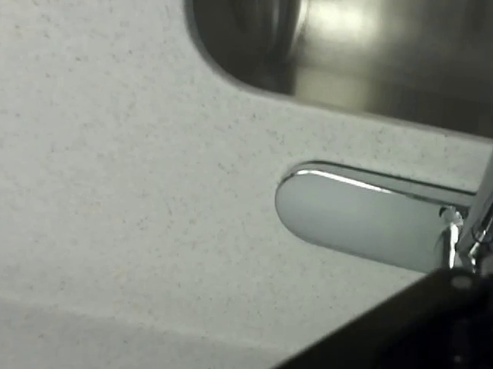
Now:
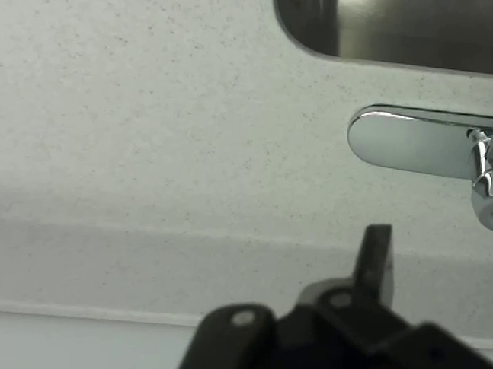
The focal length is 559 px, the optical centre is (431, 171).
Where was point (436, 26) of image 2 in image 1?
[418, 75]
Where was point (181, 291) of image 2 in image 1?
out of view
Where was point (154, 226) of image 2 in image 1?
[17, 293]
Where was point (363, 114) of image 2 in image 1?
[297, 172]
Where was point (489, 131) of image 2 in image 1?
[464, 211]
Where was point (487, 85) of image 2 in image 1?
[467, 149]
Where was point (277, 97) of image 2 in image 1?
[185, 137]
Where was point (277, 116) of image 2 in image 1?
[184, 163]
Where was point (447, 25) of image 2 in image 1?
[432, 75]
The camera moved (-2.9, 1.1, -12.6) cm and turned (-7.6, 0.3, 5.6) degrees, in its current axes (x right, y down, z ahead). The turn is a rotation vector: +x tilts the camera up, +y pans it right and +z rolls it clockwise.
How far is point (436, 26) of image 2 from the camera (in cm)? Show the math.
In image 1: (418, 75)
Lens distortion: small
With the camera's turn undone = (418, 75) rotated by (7.6, -0.3, -5.6) degrees = (401, -2)
Parallax in x = 401 - 436 = -35 px
Pixels from centre = 401 - 431 = -30 px
Depth = (focal length * move right - pixels from centre * move ahead) / parallax = (559 * (-2.9) - (-30) * (-12.6)) / (-35) = (-1621.1 - 378) / (-35) = -1999.1 / (-35) = 57.1 cm
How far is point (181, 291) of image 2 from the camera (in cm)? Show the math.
In image 1: out of view, so can't triangulate
Depth by eye: about 49.9 cm
